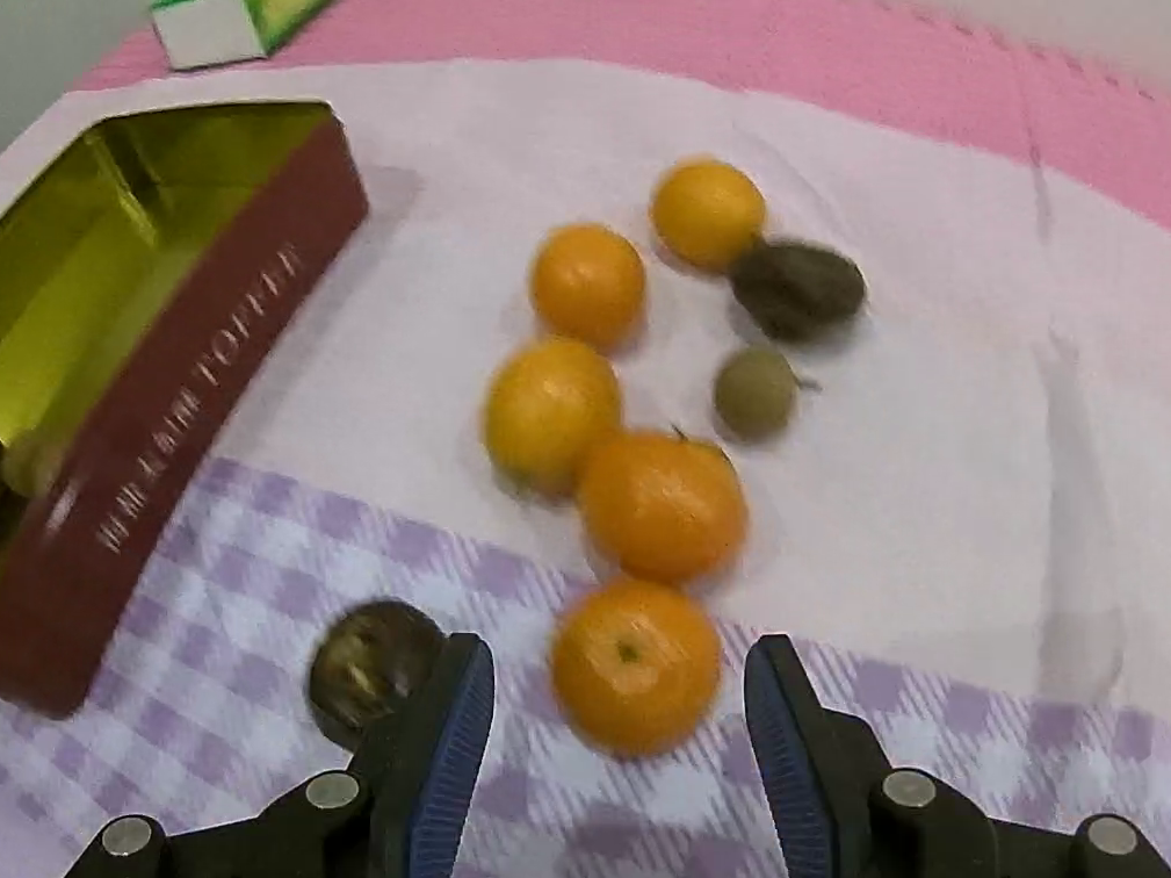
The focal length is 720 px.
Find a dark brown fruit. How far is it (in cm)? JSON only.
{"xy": [797, 292], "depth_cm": 19.8}
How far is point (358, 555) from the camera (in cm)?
18.8
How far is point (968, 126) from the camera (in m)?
0.287
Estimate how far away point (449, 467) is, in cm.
20.2
